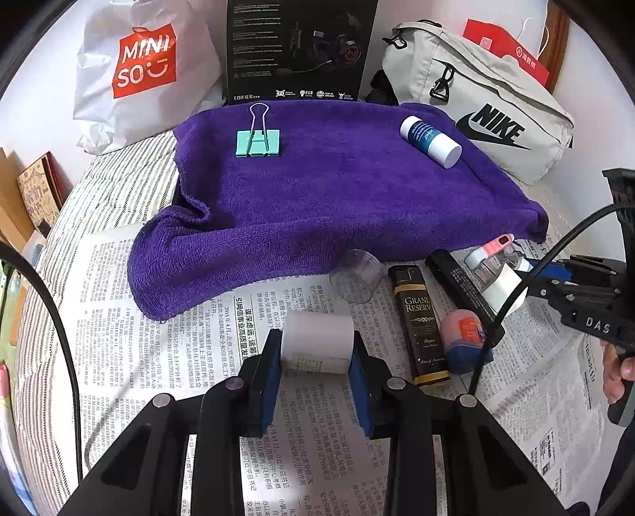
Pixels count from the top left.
(1) between the spread newspaper and the grey Nike bag which is further from camera
a: the grey Nike bag b: the spread newspaper
Solution: a
(2) gripper aperture needed for the small white cylinder?
a: 0.3 centimeters b: 0.7 centimeters c: 1.4 centimeters d: 3.0 centimeters
Solution: d
(3) If I'm looking through this camera, how far away is the small white cylinder?
a: 10.0 centimeters b: 17.6 centimeters
Solution: a
